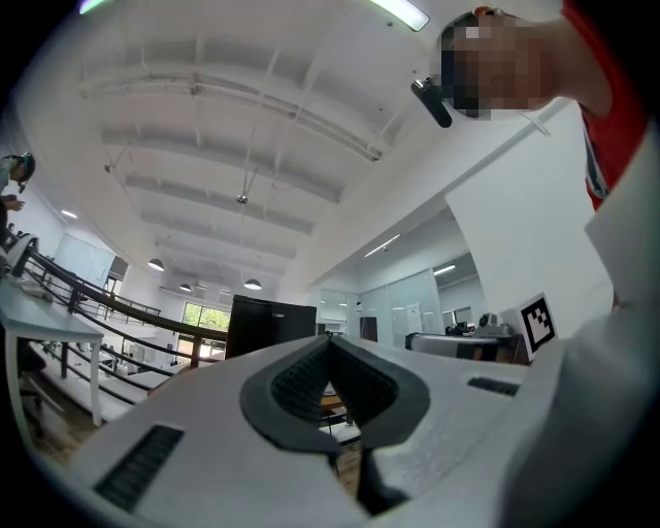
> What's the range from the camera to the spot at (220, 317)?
About 633.0 cm from the camera.
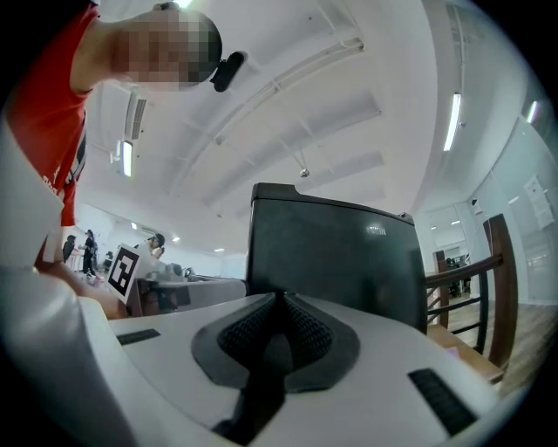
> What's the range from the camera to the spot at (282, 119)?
About 208.3 cm from the camera.
